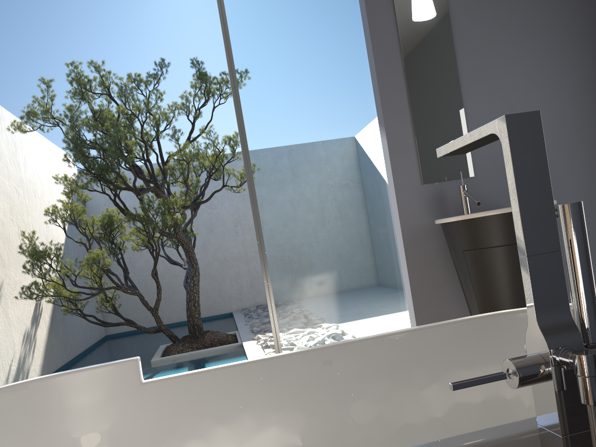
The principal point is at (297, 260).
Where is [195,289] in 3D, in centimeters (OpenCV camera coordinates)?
(-119, 33, 596)

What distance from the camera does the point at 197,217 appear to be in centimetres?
892

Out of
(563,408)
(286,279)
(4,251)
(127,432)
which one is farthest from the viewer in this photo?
(4,251)

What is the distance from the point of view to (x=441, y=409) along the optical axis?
1610 millimetres

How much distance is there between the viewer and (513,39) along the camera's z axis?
3368mm

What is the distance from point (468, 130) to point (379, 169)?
0.62m

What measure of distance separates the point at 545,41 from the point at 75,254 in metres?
6.63

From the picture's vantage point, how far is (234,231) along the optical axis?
29.6 feet

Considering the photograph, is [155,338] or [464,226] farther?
[155,338]

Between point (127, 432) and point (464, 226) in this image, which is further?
point (464, 226)

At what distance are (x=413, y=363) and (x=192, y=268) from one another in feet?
15.5

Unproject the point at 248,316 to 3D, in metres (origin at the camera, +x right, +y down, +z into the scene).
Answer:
(-0.75, 0.84, 7.77)

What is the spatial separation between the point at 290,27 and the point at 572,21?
1.89 metres

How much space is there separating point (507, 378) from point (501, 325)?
3.27 feet

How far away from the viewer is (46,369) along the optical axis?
564 centimetres

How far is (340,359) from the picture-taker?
62.2 inches

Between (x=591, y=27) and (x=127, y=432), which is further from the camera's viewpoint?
(x=591, y=27)

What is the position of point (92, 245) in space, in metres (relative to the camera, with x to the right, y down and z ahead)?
(-3.45, -0.26, 8.65)

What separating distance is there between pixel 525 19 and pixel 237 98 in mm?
1963

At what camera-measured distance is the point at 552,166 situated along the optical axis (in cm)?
341

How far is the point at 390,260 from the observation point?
11.0 feet

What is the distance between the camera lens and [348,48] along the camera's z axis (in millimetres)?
3311

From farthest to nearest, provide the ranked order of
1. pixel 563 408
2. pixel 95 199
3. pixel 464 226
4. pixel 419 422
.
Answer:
pixel 95 199 > pixel 464 226 > pixel 419 422 > pixel 563 408
